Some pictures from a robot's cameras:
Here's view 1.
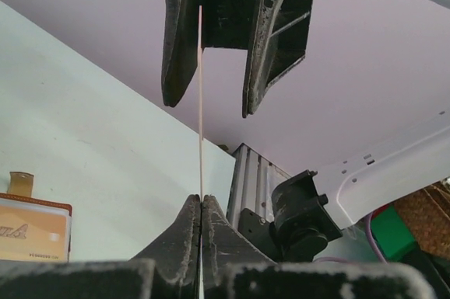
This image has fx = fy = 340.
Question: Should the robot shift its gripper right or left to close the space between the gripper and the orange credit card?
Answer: left

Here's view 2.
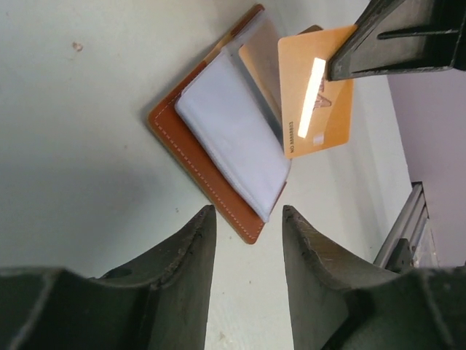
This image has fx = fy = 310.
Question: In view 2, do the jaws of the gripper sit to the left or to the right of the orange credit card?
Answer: left

